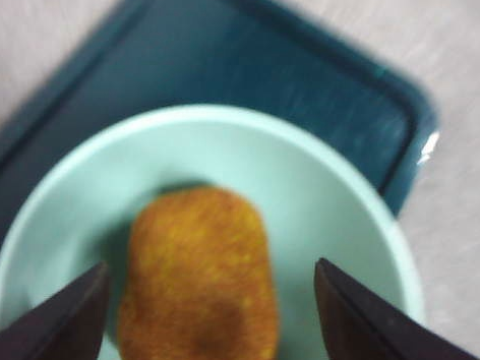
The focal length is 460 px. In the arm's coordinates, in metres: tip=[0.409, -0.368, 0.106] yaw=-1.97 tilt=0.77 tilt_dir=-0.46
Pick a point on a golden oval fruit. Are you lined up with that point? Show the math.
Golden oval fruit: pixel (198, 305)
Where the gripper would land if it went straight down: (212, 288)
Gap right in the image ≈ -0.004 m
Gap up in the image ≈ -0.005 m
Image right, in the arm's axes = (cos(yaw), sin(yaw)) = (cos(-1.97), sin(-1.97)) = (-0.389, -0.921)
Image up, in the arm's axes = (-sin(yaw), cos(yaw)) = (0.921, -0.389)
Move = gap right × image right + gap up × image up = -0.004 × (-0.389, -0.921) + (-0.005) × (0.921, -0.389) = (-0.003, 0.006) m
Target = tip + move = (0.409, -0.368) + (-0.003, 0.006) = (0.406, -0.362) m
Distance to move = √((-0.003)² + 0.006²) = 0.007 m
Lined up (within 0.02 m)? 0.007 < 0.02, so yes
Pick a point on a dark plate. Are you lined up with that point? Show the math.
Dark plate: pixel (267, 61)
Where the gripper would land if it went straight down: (212, 288)
Gap right in the image ≈ 0.031 m
Gap up in the image ≈ 0.117 m
Image right, in the arm's axes = (cos(yaw), sin(yaw)) = (cos(-1.97), sin(-1.97)) = (-0.389, -0.921)
Image up, in the arm's axes = (-sin(yaw), cos(yaw)) = (0.921, -0.389)
Move = gap right × image right + gap up × image up = 0.031 × (-0.389, -0.921) + 0.117 × (0.921, -0.389) = (0.096, -0.074) m
Target = tip + move = (0.409, -0.368) + (0.096, -0.074) = (0.505, -0.442) m
Distance to move = √(0.096² + (-0.074)²) = 0.121 m
Lined up (within 0.02 m)? 0.121 ≥ 0.02, so no
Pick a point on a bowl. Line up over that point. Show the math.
Bowl: pixel (349, 214)
Where the gripper would land if it went straight down: (212, 288)
Gap right in the image ≈ 0.045 m
Gap up in the image ≈ 0.024 m
Image right, in the arm's axes = (cos(yaw), sin(yaw)) = (cos(-1.97), sin(-1.97)) = (-0.389, -0.921)
Image up, in the arm's axes = (-sin(yaw), cos(yaw)) = (0.921, -0.389)
Move = gap right × image right + gap up × image up = 0.045 × (-0.389, -0.921) + 0.024 × (0.921, -0.389) = (0.005, -0.051) m
Target = tip + move = (0.409, -0.368) + (0.005, -0.051) = (0.414, -0.419) m
Distance to move = √(0.005² + (-0.051)²) = 0.051 m
Already lined up (within 0.02 m)? 0.051 ≥ 0.02, so no
